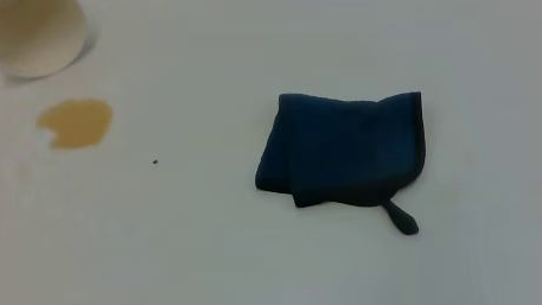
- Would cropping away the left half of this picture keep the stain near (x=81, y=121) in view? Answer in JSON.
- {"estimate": "no"}
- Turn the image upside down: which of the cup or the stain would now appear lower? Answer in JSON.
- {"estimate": "the cup"}
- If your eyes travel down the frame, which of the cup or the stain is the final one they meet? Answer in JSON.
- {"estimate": "the stain"}
